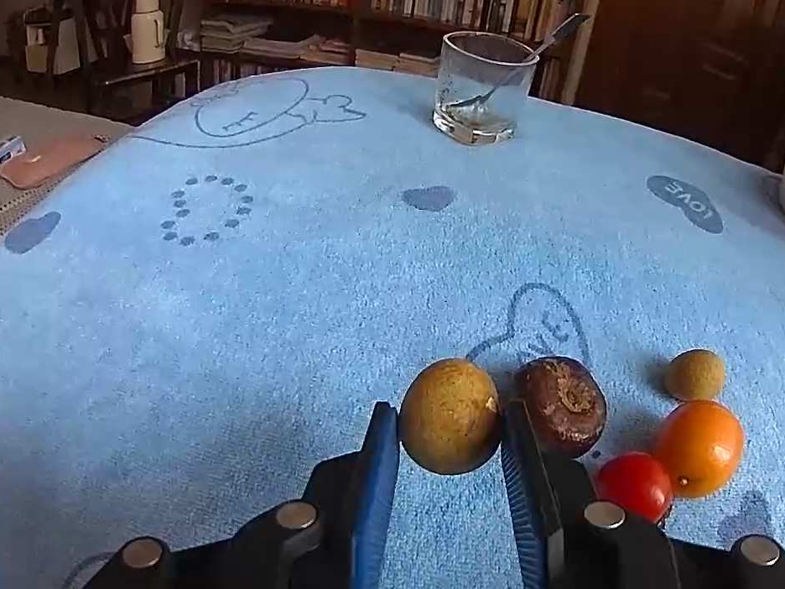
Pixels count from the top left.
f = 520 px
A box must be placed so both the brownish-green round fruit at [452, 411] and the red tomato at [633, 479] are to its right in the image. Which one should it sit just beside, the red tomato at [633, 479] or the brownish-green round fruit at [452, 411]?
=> the brownish-green round fruit
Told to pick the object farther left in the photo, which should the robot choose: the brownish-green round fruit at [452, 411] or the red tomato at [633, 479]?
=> the brownish-green round fruit
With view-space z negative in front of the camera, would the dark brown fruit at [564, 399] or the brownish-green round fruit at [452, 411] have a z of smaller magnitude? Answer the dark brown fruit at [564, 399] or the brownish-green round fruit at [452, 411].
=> the brownish-green round fruit
